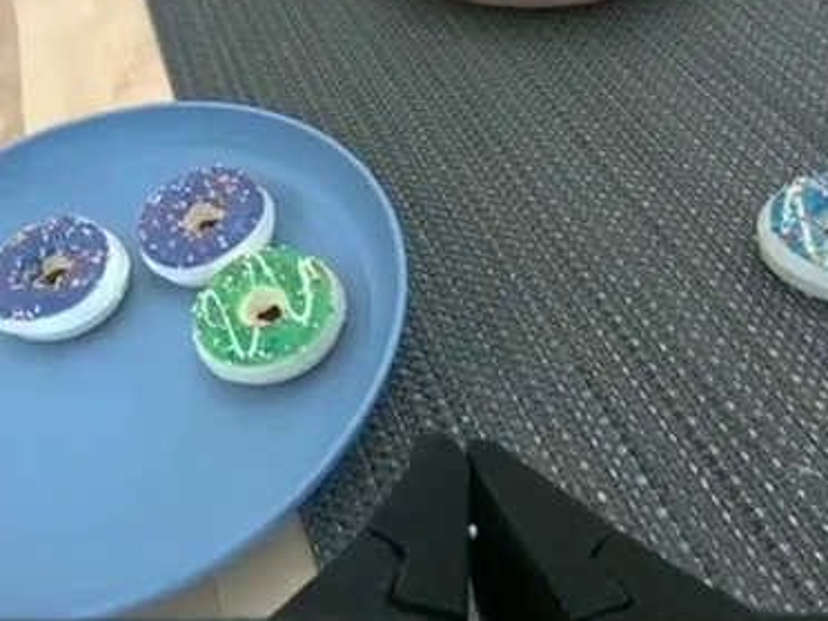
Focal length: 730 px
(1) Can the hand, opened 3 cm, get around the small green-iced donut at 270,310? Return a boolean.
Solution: False
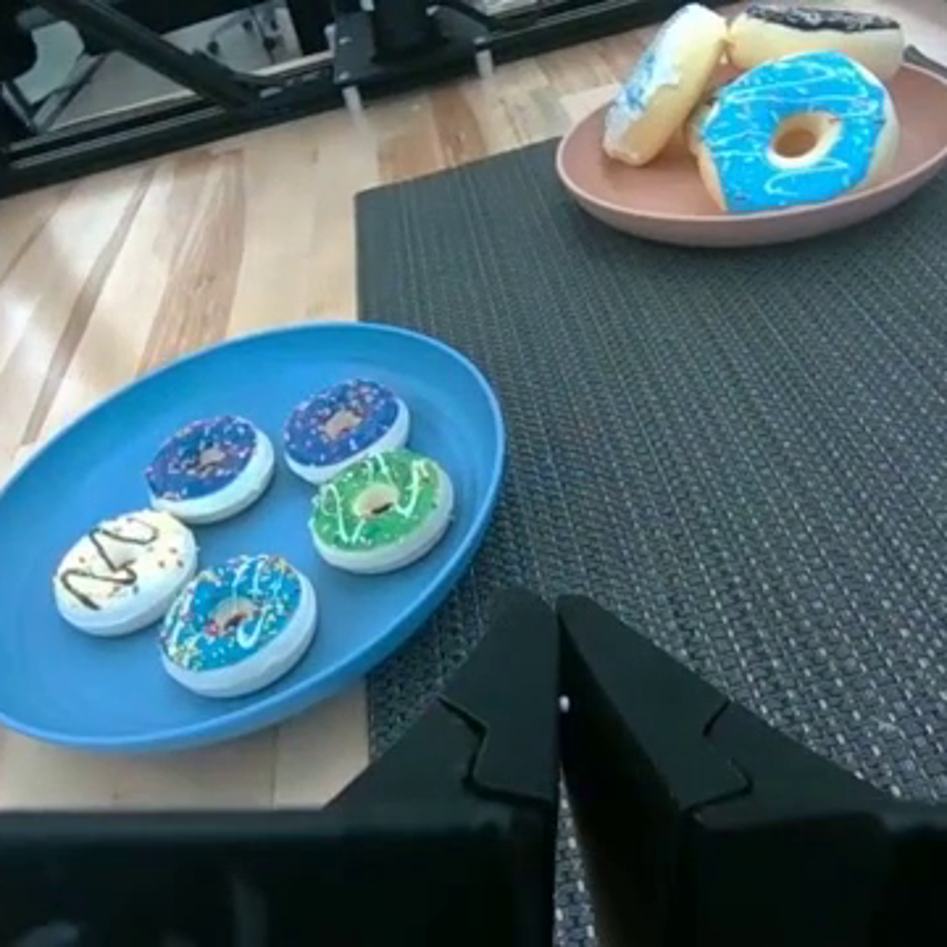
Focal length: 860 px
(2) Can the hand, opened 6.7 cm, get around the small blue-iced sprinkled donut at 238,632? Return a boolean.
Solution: True
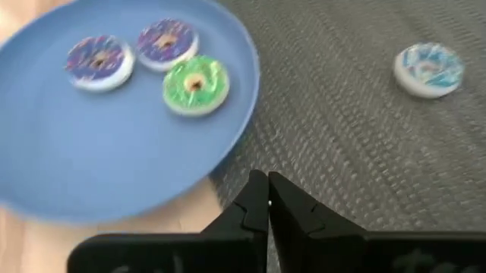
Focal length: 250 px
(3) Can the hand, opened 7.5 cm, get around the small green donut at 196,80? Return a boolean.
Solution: True
